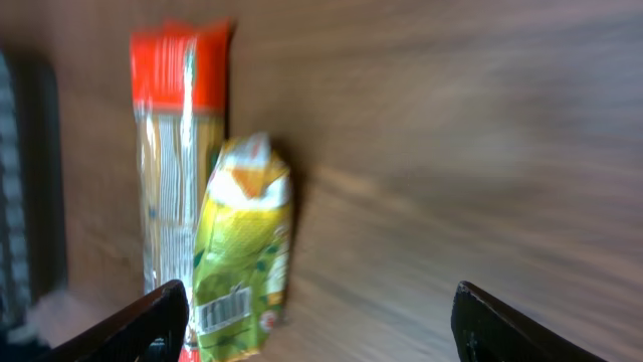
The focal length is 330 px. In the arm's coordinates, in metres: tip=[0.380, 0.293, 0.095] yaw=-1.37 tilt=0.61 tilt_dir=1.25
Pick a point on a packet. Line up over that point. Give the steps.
Packet: pixel (244, 222)
Spot straight below the gripper: (413, 222)
Error right in the picture ≈ -0.081 m
Error up in the picture ≈ -0.002 m
Picture right, in the arm's axes = (cos(yaw), sin(yaw)) = (cos(-1.37), sin(-1.37)) = (0.199, -0.980)
Picture up, in the arm's axes = (-sin(yaw), cos(yaw)) = (0.980, 0.199)
Move = error right × picture right + error up × picture up = -0.081 × (0.199, -0.980) + (-0.002) × (0.980, 0.199) = (-0.018, 0.079) m
Goal = tip + move = (0.380, 0.293) + (-0.018, 0.079) = (0.362, 0.372) m
Length of the move = √((-0.018)² + 0.079²) = 0.081 m
Lined up before the move (within 0.02 m)? 0.081 ≥ 0.02, so no
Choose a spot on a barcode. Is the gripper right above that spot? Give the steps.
Barcode: pixel (226, 310)
Spot straight below the gripper: (413, 222)
Error right in the picture ≈ -0.101 m
Error up in the picture ≈ -0.061 m
Picture right, in the arm's axes = (cos(yaw), sin(yaw)) = (cos(-1.37), sin(-1.37)) = (0.199, -0.980)
Picture up, in the arm's axes = (-sin(yaw), cos(yaw)) = (0.980, 0.199)
Move = error right × picture right + error up × picture up = -0.101 × (0.199, -0.980) + (-0.061) × (0.980, 0.199) = (-0.080, 0.087) m
Goal = tip + move = (0.380, 0.293) + (-0.080, 0.087) = (0.300, 0.380) m
Length of the move = √((-0.080)² + 0.087²) = 0.118 m
Lined up (within 0.02 m)? 0.118 ≥ 0.02, so no
